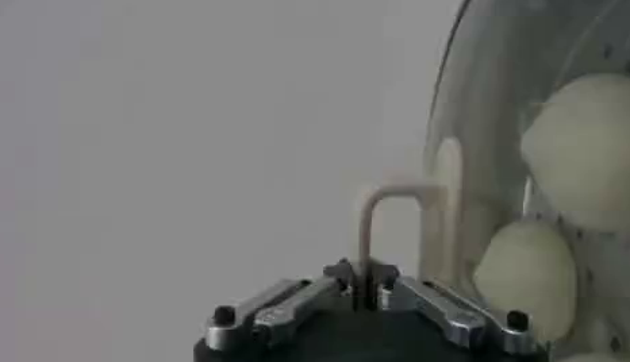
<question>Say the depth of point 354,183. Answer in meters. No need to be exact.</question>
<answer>0.52 meters.</answer>
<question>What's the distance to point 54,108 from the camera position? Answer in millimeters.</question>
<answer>515 millimeters.</answer>
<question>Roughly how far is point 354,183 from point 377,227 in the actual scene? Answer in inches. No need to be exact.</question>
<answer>2 inches.</answer>
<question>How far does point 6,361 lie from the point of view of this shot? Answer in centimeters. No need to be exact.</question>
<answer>53 centimeters.</answer>
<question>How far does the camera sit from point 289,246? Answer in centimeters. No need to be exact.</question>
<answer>52 centimeters.</answer>
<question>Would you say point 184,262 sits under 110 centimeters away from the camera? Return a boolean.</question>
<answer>True</answer>
